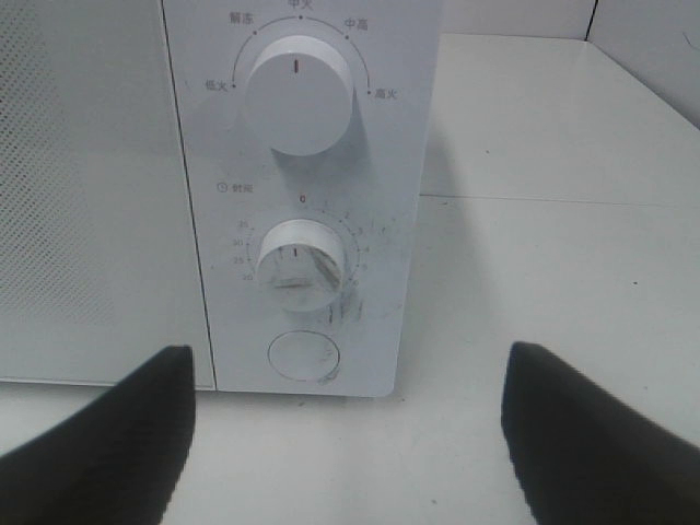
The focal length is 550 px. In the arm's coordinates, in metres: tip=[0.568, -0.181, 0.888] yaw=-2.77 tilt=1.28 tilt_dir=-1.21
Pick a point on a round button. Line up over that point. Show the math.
Round button: at (302, 356)
Spot straight below the gripper: below the picture
Offset right in the picture ≈ -0.014 m
Offset up in the picture ≈ 0.105 m
Picture right, in the arm's axes = (cos(yaw), sin(yaw)) = (cos(-2.77), sin(-2.77)) = (-0.932, -0.363)
Picture up, in the arm's axes = (-sin(yaw), cos(yaw)) = (0.363, -0.932)
Move = offset right · picture right + offset up · picture up = -0.014 · (-0.932, -0.363) + 0.105 · (0.363, -0.932) = (0.051, -0.093) m
Goal = tip + move = (0.568, -0.181) + (0.051, -0.093) = (0.619, -0.274) m
Distance to move = √(0.051² + (-0.093)²) = 0.106 m
Already lined up (within 0.02 m)? 0.106 ≥ 0.02, so no
